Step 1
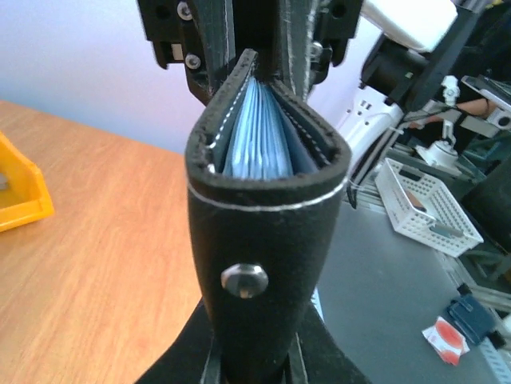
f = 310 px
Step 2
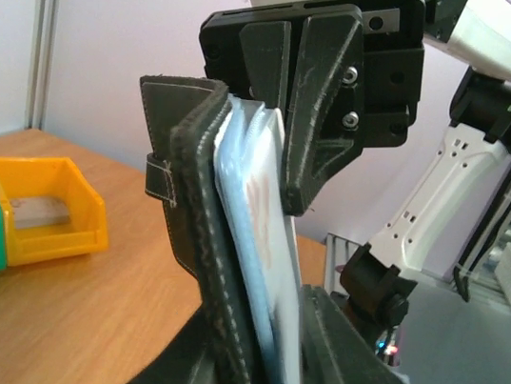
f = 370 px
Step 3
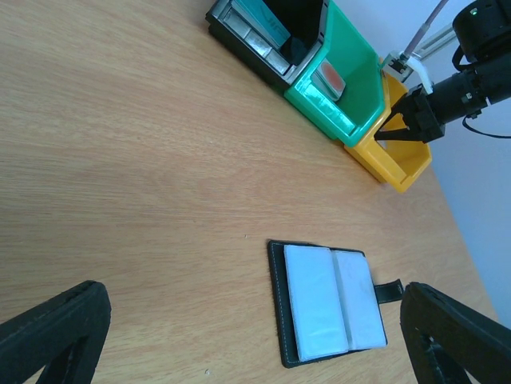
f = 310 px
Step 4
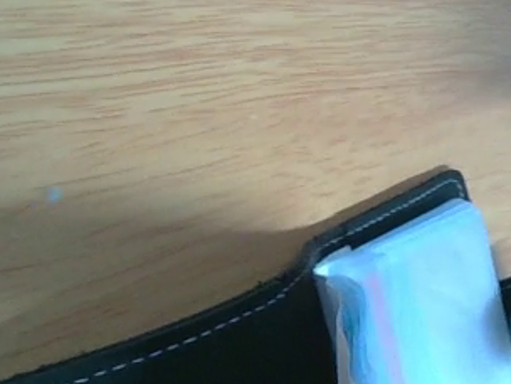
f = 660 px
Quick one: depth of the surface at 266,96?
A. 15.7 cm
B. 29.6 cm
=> A.
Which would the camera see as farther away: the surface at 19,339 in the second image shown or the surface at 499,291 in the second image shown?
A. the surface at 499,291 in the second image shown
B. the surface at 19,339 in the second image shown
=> A.
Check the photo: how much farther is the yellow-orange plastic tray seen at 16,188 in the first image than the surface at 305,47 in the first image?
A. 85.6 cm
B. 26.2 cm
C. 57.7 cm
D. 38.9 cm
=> D.
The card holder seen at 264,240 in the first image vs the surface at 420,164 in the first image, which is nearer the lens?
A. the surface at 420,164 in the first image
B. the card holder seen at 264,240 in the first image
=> B.
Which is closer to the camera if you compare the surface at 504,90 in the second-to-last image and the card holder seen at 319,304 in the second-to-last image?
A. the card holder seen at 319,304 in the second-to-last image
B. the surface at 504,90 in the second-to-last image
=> A.
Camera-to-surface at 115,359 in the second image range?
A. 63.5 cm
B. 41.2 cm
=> B.
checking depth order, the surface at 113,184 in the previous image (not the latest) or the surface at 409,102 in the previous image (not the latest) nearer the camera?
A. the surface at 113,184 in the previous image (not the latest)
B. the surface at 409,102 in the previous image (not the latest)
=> A.
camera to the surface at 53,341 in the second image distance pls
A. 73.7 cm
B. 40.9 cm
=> B.
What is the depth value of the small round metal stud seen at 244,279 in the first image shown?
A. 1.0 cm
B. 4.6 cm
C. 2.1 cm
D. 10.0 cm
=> B.
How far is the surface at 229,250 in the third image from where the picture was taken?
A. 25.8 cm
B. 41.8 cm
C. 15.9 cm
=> A.
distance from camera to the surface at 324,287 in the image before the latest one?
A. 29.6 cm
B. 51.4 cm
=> A.
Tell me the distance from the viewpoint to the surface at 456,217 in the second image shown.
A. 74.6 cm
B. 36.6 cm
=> A.
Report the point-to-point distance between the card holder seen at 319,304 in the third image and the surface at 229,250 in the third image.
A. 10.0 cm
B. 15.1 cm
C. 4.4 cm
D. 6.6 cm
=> A.
